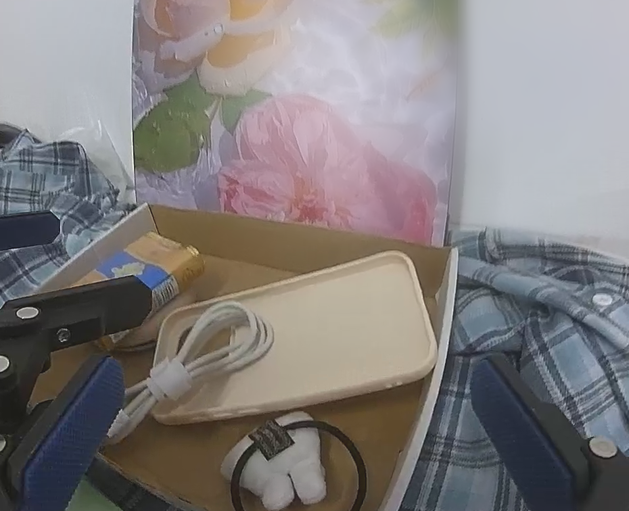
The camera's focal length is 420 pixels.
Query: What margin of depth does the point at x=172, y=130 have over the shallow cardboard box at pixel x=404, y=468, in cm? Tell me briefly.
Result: Close to 21.4 cm.
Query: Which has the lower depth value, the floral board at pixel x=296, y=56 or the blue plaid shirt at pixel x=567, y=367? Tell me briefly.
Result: The blue plaid shirt, it seems.
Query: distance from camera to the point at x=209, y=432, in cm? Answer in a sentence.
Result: The point at x=209, y=432 sits about 19.1 cm away.
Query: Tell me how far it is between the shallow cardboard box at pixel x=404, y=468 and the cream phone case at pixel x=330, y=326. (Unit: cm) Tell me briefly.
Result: ~8.5 cm
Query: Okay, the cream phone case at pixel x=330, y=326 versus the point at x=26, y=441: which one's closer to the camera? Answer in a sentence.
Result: The point at x=26, y=441 is nearer the lens.
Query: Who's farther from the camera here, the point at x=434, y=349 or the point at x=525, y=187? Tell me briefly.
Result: The point at x=525, y=187.
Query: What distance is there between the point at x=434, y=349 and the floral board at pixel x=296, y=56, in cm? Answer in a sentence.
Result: It's about 22.3 cm.
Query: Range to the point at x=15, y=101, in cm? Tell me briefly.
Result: Estimated at 49.5 cm.
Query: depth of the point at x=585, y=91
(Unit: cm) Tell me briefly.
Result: Approximately 26.1 cm.
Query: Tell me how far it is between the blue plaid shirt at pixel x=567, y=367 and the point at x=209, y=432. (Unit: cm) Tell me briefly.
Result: 17.9 cm or so.
